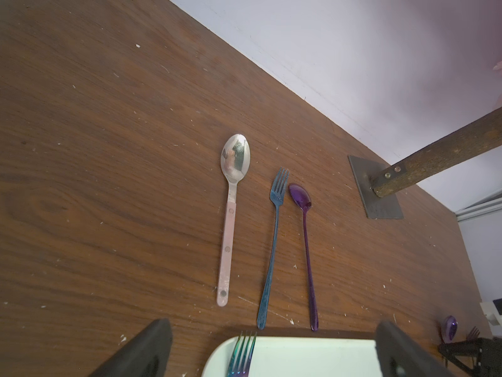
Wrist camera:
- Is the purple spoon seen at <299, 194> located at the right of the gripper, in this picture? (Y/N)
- Y
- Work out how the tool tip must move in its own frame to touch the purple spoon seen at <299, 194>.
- right: 47 mm, down: 57 mm, forward: 260 mm
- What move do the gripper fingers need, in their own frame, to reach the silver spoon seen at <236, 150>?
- left: 50 mm, up: 16 mm, forward: 244 mm
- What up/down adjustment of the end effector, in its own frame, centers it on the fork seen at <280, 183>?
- down: 44 mm
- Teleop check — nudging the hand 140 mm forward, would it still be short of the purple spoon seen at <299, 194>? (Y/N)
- Y
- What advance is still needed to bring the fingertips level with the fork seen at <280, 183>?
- 269 mm
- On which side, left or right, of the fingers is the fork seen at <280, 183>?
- right
